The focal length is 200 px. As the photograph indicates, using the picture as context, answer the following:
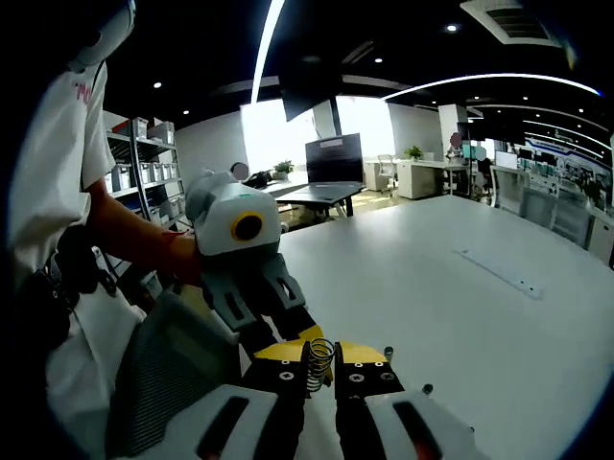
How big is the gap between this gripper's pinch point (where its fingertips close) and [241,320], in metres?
0.064

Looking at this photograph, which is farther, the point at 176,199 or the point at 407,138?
the point at 407,138

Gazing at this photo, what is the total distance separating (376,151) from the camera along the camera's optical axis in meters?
4.374

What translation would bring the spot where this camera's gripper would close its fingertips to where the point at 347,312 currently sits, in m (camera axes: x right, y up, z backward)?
(0.053, -0.063, -0.233)

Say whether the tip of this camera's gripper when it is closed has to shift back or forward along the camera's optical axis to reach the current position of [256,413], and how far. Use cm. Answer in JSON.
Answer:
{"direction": "back", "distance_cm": 8.3}

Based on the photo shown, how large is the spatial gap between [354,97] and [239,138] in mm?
2806

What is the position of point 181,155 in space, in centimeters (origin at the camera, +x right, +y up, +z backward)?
(-273.4, 181.5, -316.6)

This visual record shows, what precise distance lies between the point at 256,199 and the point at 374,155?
4.953 meters

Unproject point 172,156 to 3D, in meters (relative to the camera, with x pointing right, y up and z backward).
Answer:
(-2.343, 1.437, -2.453)

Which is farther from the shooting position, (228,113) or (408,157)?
(408,157)

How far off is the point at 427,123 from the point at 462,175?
2.423 metres

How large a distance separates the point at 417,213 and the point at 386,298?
559 mm

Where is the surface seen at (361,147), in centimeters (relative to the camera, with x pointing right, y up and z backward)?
(19.0, 42.0, -78.5)

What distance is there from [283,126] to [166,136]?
2422 millimetres

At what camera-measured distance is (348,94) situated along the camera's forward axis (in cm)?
375.8

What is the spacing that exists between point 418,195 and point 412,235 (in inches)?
138.17

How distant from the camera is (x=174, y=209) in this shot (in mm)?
2310

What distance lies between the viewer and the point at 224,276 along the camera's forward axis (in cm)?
16.2

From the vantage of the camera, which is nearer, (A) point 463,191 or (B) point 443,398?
(B) point 443,398

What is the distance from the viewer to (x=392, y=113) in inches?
162.45

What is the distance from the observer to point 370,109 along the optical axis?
13.081 ft

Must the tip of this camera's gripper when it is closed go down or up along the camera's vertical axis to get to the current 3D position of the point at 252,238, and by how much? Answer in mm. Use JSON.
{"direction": "up", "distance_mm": 68}

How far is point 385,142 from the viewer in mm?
4347

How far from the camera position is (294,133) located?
373.7cm

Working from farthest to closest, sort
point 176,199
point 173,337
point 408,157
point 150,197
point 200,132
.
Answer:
point 408,157 → point 200,132 → point 176,199 → point 150,197 → point 173,337

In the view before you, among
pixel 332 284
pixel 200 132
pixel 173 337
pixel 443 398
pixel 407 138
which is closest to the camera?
pixel 443 398

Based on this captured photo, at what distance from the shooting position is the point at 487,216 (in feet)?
2.153
